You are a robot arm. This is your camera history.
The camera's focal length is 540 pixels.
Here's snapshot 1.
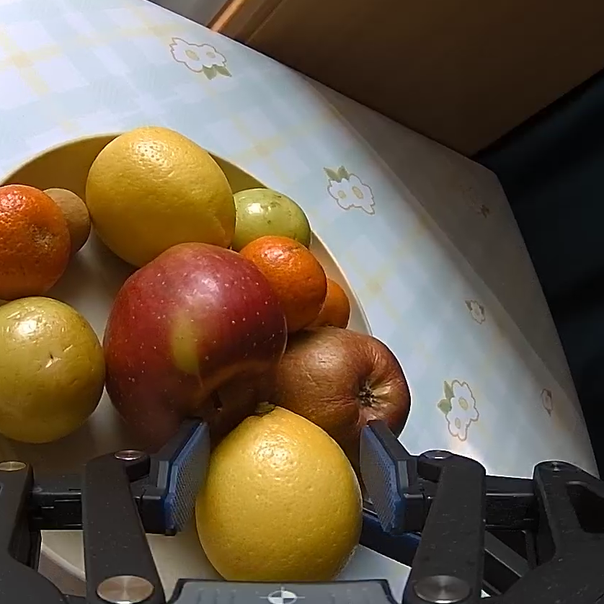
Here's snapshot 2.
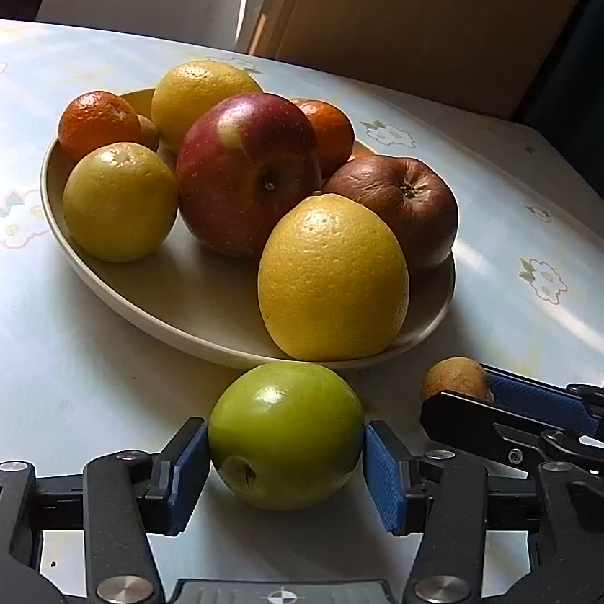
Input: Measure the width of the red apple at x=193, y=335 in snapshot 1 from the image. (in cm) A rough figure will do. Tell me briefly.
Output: I'd put it at 6 cm.
